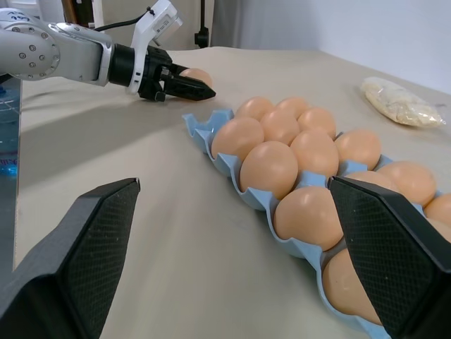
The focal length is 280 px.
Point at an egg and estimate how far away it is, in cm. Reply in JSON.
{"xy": [270, 165], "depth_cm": 19.5}
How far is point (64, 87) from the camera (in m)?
0.401
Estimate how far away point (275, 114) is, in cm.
25.8
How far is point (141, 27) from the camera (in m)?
0.326
